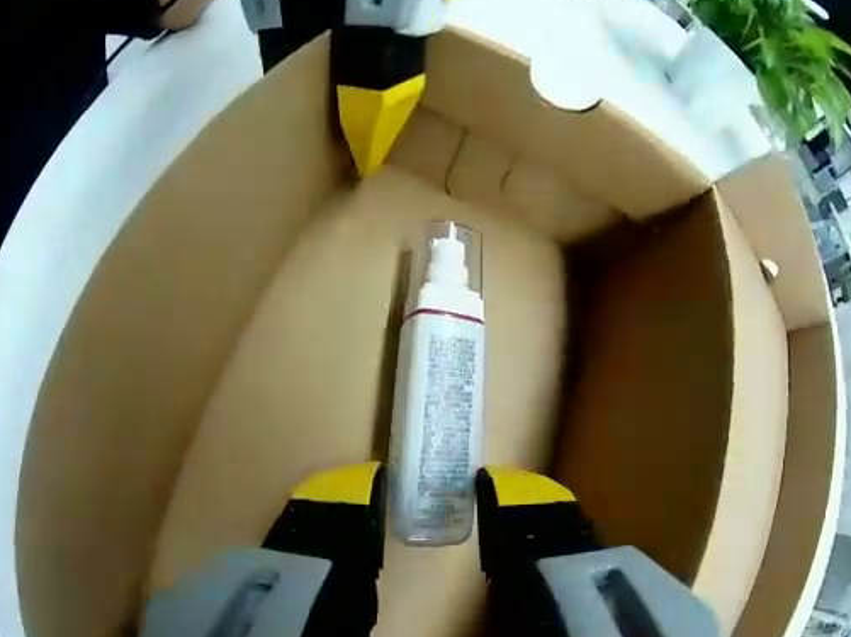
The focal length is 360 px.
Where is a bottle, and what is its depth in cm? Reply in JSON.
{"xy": [437, 420], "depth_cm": 11.2}
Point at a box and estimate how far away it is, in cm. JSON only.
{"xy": [659, 376], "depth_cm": 11.1}
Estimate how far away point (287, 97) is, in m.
0.086
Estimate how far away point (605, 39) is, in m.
0.327
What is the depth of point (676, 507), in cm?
7.5
